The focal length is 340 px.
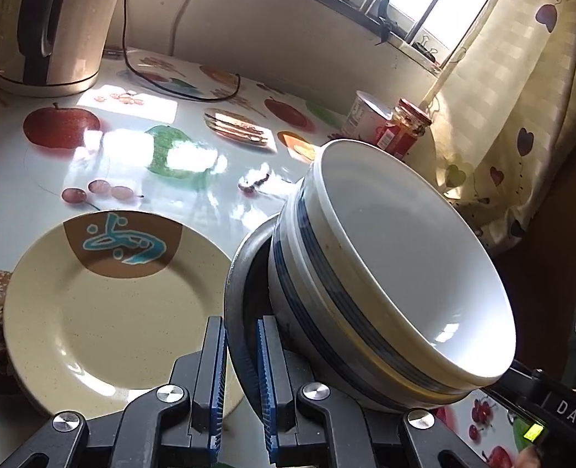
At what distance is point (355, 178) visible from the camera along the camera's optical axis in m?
0.149

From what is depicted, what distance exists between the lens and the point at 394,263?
16.0 centimetres

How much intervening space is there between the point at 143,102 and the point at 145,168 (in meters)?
0.134

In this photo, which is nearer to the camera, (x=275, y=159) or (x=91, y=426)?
(x=91, y=426)

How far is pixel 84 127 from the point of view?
0.927 feet

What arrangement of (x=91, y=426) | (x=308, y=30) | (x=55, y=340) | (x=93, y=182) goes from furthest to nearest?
(x=308, y=30) → (x=93, y=182) → (x=55, y=340) → (x=91, y=426)

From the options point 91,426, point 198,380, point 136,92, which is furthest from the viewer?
point 136,92

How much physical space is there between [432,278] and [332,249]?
0.308 feet

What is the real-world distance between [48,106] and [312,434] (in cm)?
38.1

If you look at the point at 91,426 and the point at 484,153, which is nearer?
the point at 91,426

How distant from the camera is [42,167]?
0.743 feet

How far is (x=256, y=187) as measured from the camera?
0.356 m

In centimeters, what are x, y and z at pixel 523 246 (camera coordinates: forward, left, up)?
(89.7, -76.5, -3.5)

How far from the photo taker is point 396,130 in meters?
0.508

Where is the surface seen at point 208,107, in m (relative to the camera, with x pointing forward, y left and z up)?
(0.433, 0.106, 0.174)

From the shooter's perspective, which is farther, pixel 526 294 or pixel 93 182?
pixel 526 294

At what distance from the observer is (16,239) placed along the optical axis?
177 mm

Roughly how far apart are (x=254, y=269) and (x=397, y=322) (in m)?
0.060

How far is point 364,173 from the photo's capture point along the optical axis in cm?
15.1

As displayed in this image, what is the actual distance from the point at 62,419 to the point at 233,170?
321 millimetres

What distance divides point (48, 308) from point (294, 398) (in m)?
0.145

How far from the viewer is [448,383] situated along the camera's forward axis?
0.082 m

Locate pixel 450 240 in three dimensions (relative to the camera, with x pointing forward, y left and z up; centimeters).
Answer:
(16.0, -8.4, -0.3)
